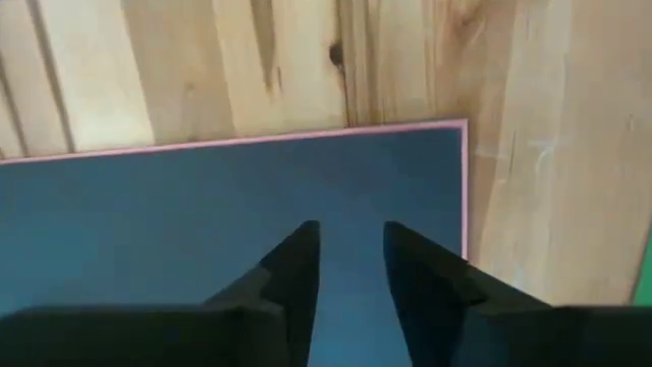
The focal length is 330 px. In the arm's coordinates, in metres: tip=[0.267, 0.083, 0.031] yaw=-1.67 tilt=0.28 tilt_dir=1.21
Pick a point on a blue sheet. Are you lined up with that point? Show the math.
Blue sheet: at (204, 204)
Where the gripper would land: (371, 203)
Error right in the image ≈ -0.081 m
Error up in the image ≈ -0.007 m
Image right, in the arm's axes = (cos(yaw), sin(yaw)) = (cos(-1.67), sin(-1.67)) = (-0.099, -0.995)
Image up, in the arm's axes = (-sin(yaw), cos(yaw)) = (0.995, -0.099)
Move = error right × image right + error up × image up = -0.081 × (-0.099, -0.995) + (-0.007) × (0.995, -0.099) = (0.001, 0.081) m
Target = tip + move = (0.267, 0.083) + (0.001, 0.081) = (0.268, 0.164) m
Length of the move = √(0.001² + 0.081²) = 0.081 m
Lined up (within 0.02 m)? 0.081 ≥ 0.02, so no
